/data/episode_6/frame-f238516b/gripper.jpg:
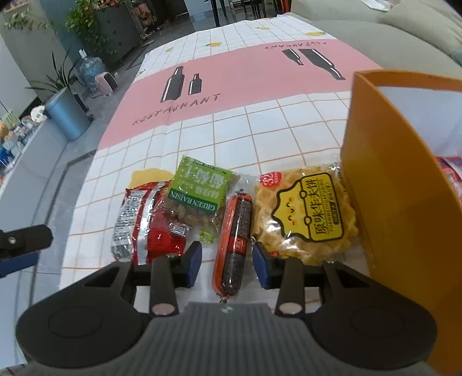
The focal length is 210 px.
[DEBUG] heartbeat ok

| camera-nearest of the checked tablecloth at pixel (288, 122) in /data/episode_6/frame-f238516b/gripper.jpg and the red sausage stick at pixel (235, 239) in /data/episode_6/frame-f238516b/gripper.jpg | the red sausage stick |
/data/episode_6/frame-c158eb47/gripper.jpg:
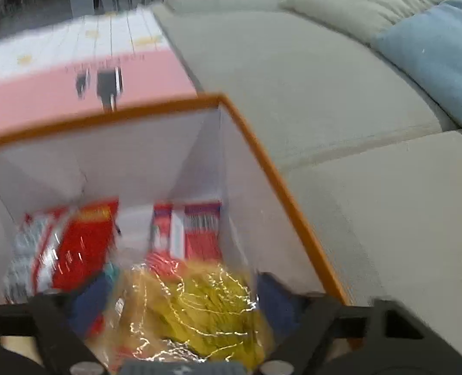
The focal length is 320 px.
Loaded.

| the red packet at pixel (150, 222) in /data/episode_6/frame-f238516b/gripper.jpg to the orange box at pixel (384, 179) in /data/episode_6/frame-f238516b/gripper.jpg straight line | 185 millimeters |
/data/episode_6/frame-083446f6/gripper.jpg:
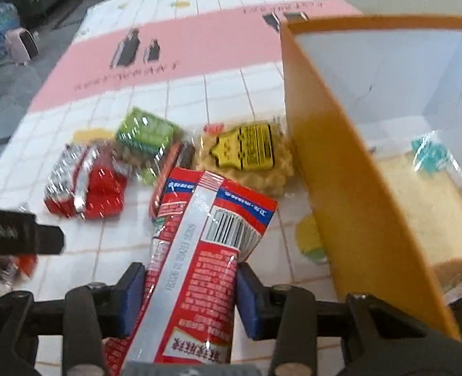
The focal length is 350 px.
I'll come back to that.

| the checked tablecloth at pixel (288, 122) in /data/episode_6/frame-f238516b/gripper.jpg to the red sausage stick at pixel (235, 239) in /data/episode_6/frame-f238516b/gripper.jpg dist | 169 millimeters |
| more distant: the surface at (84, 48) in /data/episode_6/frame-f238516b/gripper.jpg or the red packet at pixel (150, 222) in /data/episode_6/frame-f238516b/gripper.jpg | the surface at (84, 48) in /data/episode_6/frame-f238516b/gripper.jpg |
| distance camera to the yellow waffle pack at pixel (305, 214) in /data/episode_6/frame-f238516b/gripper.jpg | 152 millimeters |
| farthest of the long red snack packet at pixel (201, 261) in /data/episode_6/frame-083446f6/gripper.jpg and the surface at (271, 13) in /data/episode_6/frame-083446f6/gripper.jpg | the surface at (271, 13) in /data/episode_6/frame-083446f6/gripper.jpg |
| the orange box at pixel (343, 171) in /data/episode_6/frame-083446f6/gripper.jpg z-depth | 172 millimeters |
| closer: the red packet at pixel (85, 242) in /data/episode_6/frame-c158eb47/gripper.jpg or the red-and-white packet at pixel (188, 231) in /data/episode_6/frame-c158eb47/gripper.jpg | the red packet |
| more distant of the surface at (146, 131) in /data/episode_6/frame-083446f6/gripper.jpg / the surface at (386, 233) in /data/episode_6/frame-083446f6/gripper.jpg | the surface at (146, 131) in /data/episode_6/frame-083446f6/gripper.jpg |
